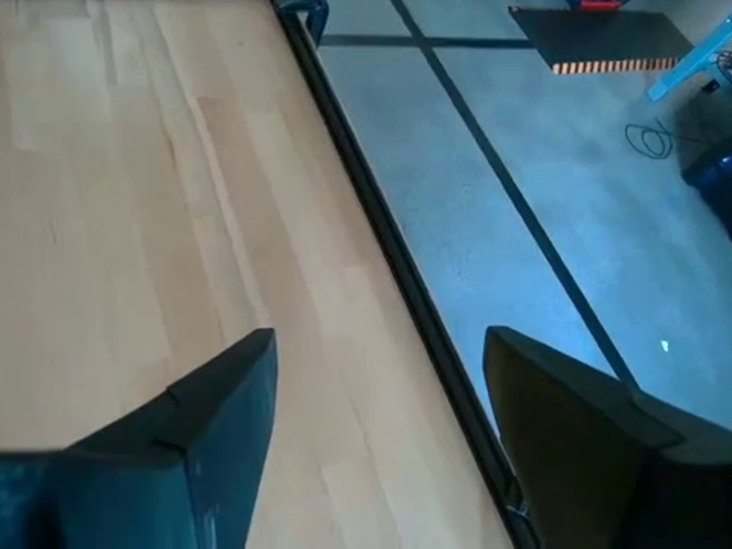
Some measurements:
distance camera the point at 670,394
In m, please. -> 1.815 m.
distance camera the point at 369,353
In m, please. -> 0.487 m.
distance camera the point at 342,224
In m, please. -> 0.548 m.
distance camera the point at 327,394
In m, please. -> 0.451 m.
distance camera the point at 691,380
In m, please. -> 1.889 m.
distance camera the point at 64,38
In m, please. -> 0.530 m.
What's the depth of the point at 256,409 in this frame, in m? -> 0.086 m.
Determine the distance from the point at 342,224 to the point at 64,38. In m, please. -> 0.381 m.
